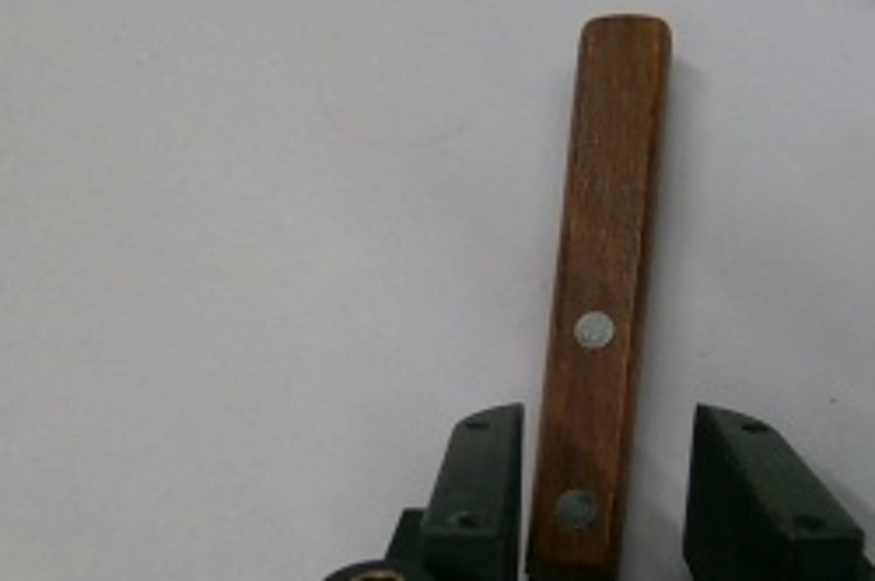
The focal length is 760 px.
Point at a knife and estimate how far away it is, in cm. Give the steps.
Position in the image: (586, 428)
Endpoints: (541, 419), (632, 428)
Size in the image = √((632 − 541)² + (428 − 419)²) = 91 px
Actual size ≈ 1.1 cm
Depth = focal length × actual size ÷ size in the image = 760 × 1.1 ÷ 91 = 9.2 cm
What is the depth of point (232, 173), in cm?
14.7
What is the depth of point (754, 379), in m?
0.120
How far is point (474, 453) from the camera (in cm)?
8.4
